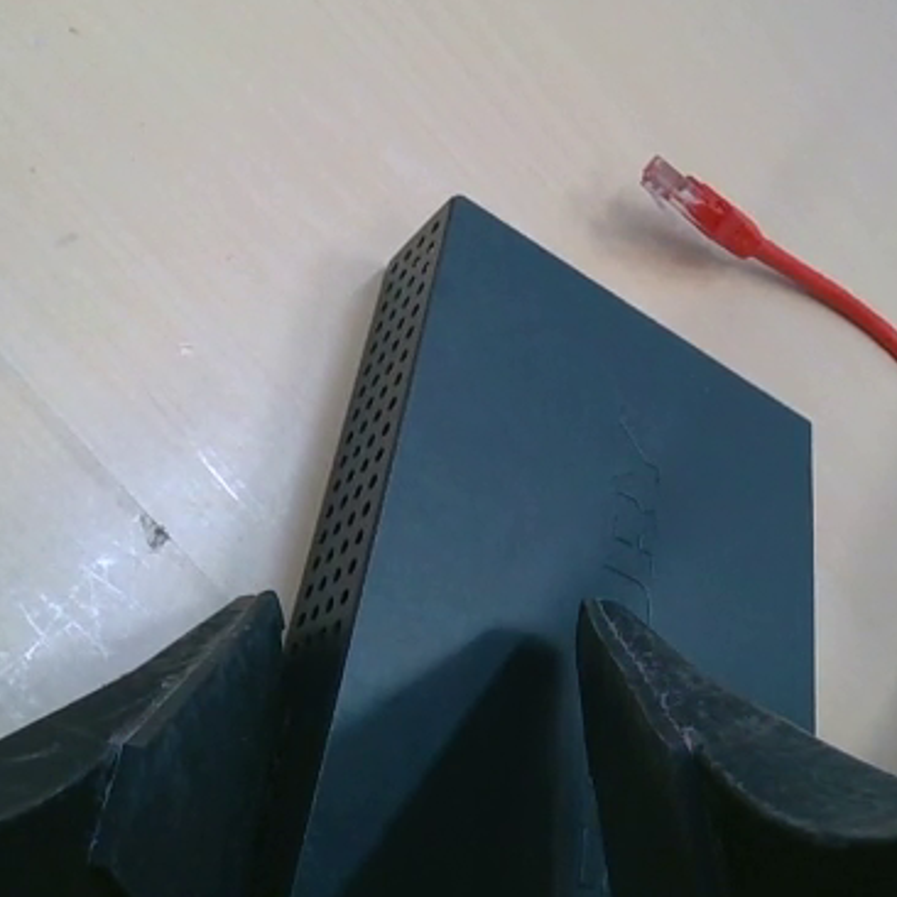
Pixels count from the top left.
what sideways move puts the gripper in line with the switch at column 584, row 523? 0.026 m right.
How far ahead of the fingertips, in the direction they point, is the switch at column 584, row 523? About 0.020 m.
